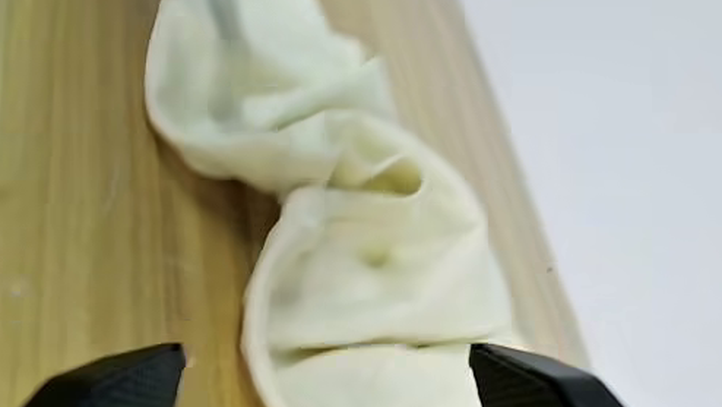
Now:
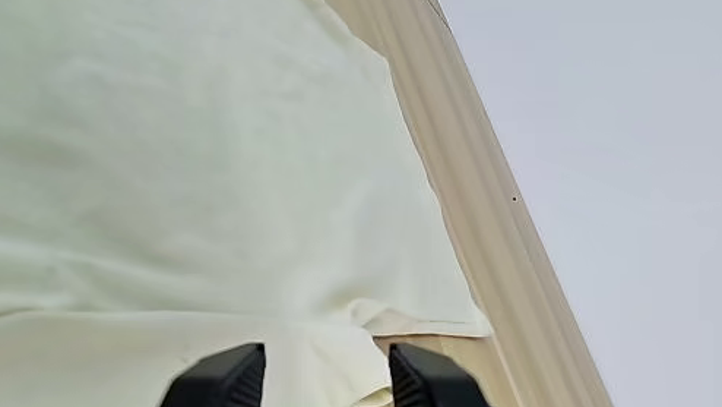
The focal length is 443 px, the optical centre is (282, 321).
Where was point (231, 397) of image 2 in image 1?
on the gripper
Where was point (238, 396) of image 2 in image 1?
on the gripper
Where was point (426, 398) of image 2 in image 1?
on the gripper
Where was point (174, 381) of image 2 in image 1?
on the gripper
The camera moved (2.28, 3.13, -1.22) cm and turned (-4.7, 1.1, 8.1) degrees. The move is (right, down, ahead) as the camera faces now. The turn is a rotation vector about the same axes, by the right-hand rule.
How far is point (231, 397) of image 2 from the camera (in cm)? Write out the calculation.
Match in image 1: it moves with the camera, so can't triangulate
Depth by eye ≈ 7.2 cm
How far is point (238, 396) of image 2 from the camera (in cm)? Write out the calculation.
Match in image 1: it moves with the camera, so can't triangulate
Depth by eye ≈ 7.6 cm
